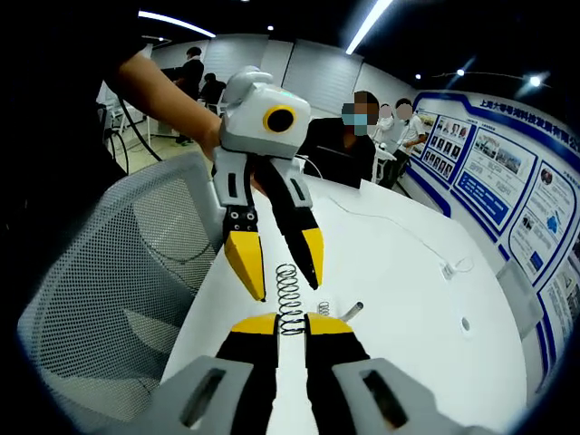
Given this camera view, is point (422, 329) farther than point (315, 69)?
No

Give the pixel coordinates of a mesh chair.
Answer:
(110, 273)

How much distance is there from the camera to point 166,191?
0.761 ft

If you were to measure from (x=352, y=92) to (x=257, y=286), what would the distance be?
4970 millimetres

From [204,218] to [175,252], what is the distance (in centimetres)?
8.2

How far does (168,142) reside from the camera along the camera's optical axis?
2.735 metres

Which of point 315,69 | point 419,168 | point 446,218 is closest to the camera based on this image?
point 446,218

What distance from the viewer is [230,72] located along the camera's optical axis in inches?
137.25

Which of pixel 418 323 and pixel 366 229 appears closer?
pixel 418 323

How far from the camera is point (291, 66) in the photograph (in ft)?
11.221

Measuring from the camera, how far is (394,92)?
3.366 metres

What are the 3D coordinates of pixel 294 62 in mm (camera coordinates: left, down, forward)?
(-43, -3870, 3351)

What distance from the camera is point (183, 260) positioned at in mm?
274

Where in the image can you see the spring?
(290, 289)

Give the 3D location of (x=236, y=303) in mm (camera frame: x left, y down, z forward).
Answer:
(81, 111, 247)

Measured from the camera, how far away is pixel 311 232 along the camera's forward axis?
15.9 cm

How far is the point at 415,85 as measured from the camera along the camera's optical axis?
3.034 m

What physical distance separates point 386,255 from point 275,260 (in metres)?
0.275

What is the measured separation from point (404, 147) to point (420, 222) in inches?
82.03
